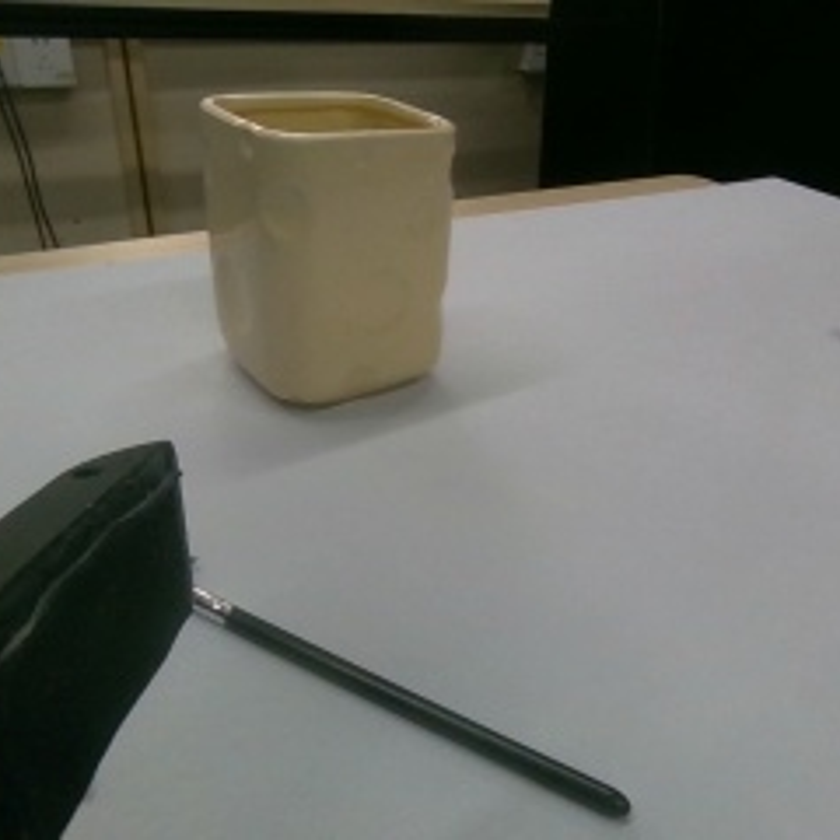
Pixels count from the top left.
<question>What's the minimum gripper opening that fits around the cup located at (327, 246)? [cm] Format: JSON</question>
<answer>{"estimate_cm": 9.5}</answer>
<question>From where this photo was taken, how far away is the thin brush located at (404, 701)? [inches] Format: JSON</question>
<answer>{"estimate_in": 7.6}</answer>
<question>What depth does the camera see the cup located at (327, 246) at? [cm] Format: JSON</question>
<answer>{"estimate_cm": 27.2}</answer>
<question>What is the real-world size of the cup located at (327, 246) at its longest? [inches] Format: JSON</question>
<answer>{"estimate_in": 5.4}</answer>
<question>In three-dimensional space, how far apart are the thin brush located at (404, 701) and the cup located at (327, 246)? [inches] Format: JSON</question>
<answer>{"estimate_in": 6.3}</answer>
